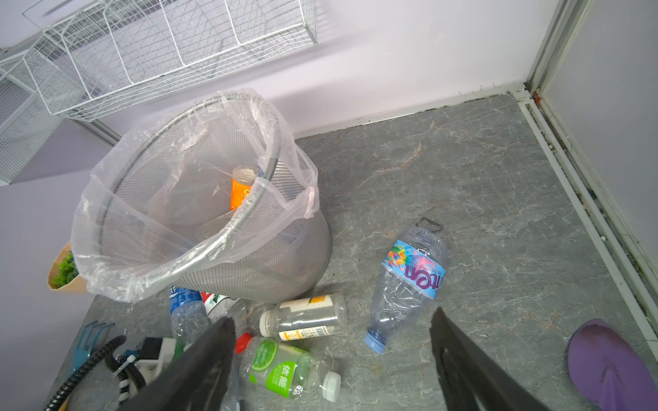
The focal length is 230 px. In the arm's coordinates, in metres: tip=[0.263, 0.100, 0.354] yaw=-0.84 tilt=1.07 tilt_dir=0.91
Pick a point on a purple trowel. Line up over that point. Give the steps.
Purple trowel: at (606, 377)
Going straight down, the gripper lands at: (396, 349)
Error right in the picture ≈ 0.243 m
Error up in the picture ≈ -0.031 m
Picture right, in the arm's axes = (cos(yaw), sin(yaw)) = (cos(-0.84), sin(-0.84)) = (0.667, -0.745)
Picture up, in the arm's axes = (-sin(yaw), cos(yaw)) = (0.745, 0.667)
Move = error right * picture right + error up * picture up = 0.243 * (0.667, -0.745) + (-0.031) * (0.745, 0.667) = (0.139, -0.202) m
Goal = tip + move = (0.263, 0.100) + (0.139, -0.202) = (0.402, -0.102) m
Distance to move = sqrt(0.139^2 + (-0.202)^2) = 0.245 m
Already lined up (within 0.02 m)? 0.245 >= 0.02, so no
